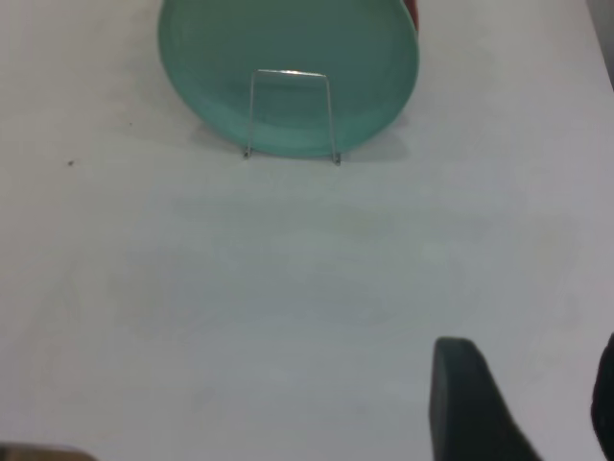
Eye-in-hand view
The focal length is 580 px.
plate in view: yes
